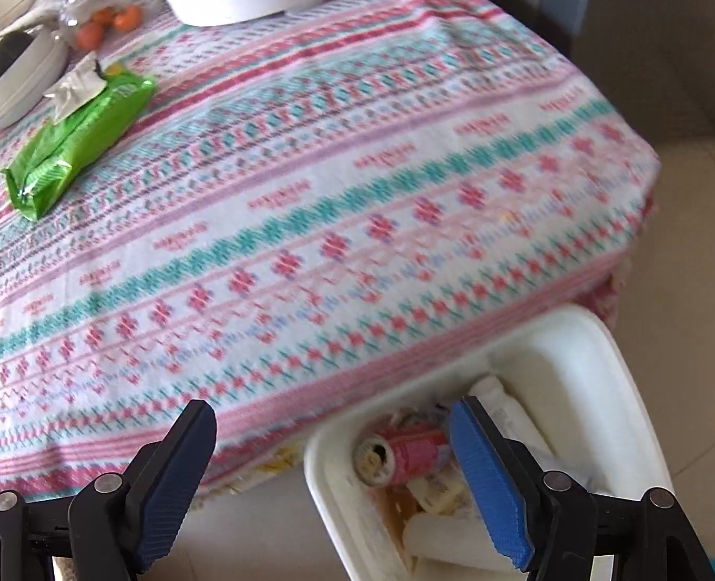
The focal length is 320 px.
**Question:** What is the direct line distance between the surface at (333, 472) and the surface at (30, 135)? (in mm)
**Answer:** 496 millimeters

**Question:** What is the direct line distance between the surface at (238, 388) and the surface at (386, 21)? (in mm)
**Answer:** 310 millimeters

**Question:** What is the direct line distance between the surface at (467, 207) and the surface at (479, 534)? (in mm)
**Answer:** 314 millimeters

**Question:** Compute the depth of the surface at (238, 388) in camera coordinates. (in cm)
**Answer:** 18.3 centimeters

